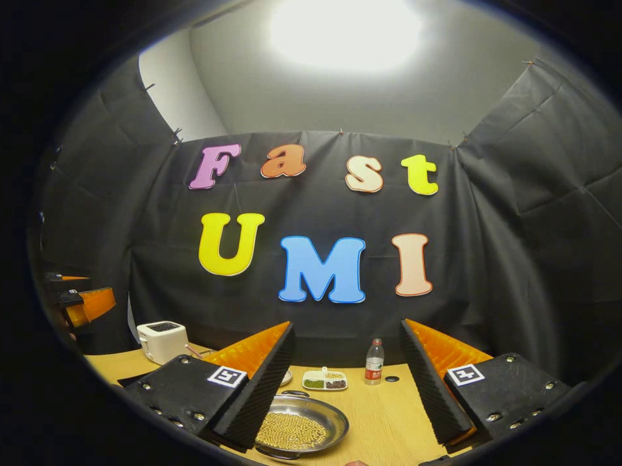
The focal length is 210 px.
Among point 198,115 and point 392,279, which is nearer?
point 392,279

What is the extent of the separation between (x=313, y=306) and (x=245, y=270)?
1.098 ft

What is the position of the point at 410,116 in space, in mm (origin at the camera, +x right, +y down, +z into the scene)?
(1068, -1555, 1842)

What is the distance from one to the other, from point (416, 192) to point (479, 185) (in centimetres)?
32.0

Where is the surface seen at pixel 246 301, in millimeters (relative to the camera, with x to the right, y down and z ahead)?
(-283, 322, 814)

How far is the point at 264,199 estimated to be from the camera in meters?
0.95

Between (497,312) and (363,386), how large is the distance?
61.6cm

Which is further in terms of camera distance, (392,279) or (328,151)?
(328,151)

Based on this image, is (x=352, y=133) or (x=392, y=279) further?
(x=352, y=133)

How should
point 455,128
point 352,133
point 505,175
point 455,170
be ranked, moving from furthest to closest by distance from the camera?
point 455,128
point 352,133
point 455,170
point 505,175

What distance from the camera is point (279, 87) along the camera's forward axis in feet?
5.74

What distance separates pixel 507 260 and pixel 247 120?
294.3 cm

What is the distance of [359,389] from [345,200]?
87.1cm

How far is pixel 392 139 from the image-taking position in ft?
3.30

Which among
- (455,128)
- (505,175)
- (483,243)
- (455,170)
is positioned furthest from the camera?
(455,128)

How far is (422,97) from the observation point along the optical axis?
59.83 inches

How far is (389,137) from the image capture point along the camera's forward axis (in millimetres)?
1010

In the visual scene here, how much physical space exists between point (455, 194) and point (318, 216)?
689mm

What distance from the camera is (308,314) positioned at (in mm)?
779

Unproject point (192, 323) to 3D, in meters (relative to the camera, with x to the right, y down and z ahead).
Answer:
(-0.587, 0.470, 0.791)

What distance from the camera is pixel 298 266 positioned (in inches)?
33.10

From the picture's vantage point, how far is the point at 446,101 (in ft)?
4.73

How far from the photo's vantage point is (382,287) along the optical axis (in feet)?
2.55
